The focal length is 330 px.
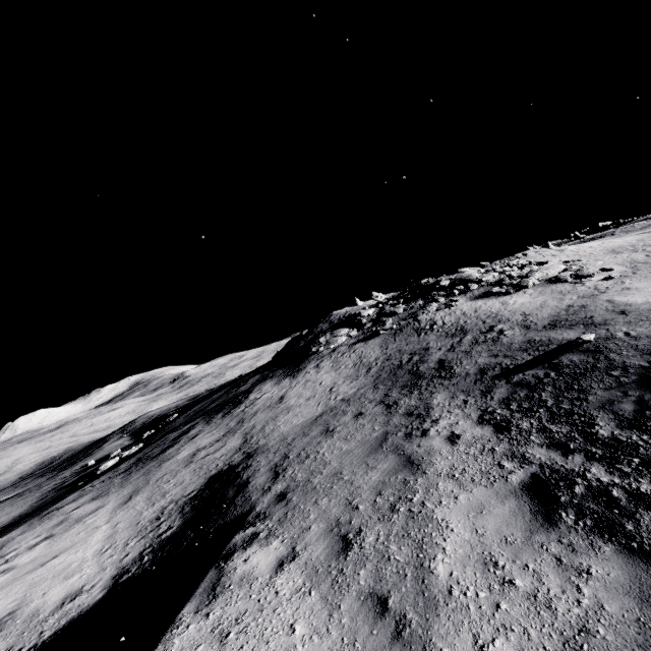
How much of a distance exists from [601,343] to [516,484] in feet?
20.8

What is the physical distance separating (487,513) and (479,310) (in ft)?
47.3

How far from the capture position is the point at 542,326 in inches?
488

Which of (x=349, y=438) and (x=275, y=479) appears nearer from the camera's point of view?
(x=275, y=479)

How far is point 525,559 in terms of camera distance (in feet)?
12.7

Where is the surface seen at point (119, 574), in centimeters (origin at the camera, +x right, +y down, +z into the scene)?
(-485, 586, 767)

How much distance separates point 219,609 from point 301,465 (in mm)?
4466

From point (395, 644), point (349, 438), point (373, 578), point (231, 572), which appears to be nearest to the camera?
point (395, 644)

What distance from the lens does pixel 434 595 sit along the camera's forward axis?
377cm

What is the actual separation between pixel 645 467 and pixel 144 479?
46.0 feet

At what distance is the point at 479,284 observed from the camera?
2170cm

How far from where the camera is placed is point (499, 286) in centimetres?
1955

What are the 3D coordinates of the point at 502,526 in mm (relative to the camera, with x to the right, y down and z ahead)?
(2420, 2739, 4438)

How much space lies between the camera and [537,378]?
866cm

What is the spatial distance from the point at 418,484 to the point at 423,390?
5271mm

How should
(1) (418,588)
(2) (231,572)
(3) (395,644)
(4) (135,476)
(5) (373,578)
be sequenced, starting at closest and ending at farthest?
1. (3) (395,644)
2. (1) (418,588)
3. (5) (373,578)
4. (2) (231,572)
5. (4) (135,476)

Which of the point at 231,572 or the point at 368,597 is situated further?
the point at 231,572

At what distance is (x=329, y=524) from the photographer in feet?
19.4

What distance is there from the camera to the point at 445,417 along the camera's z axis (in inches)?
328

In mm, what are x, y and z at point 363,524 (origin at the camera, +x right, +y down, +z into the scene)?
(646, 3367, 5512)

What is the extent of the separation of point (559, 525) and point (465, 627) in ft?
6.17

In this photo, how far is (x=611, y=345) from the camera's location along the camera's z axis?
8.67 m

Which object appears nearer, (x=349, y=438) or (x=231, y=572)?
(x=231, y=572)
